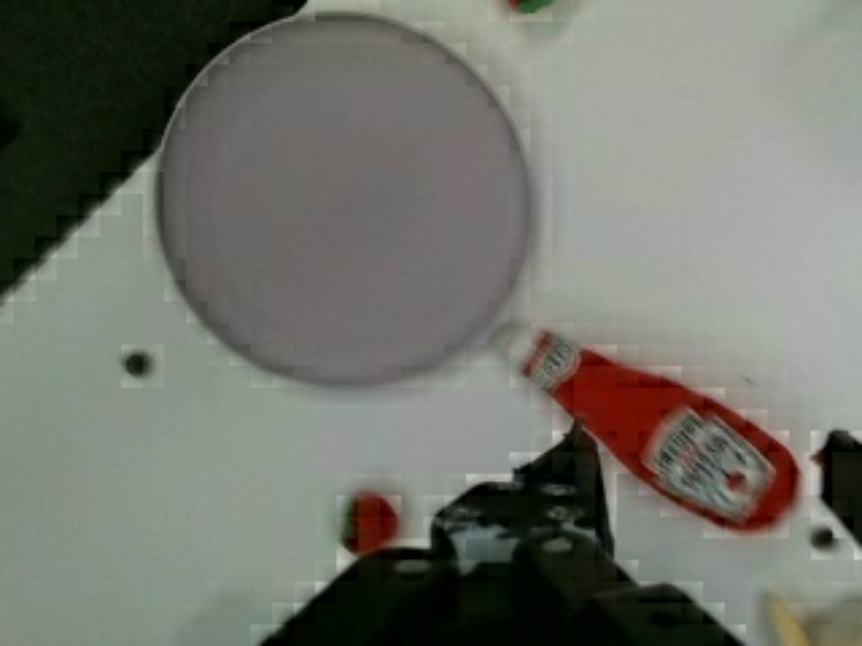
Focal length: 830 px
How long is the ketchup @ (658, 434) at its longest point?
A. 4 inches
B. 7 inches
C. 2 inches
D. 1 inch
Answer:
B
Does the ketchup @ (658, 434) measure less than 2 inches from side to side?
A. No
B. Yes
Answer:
A
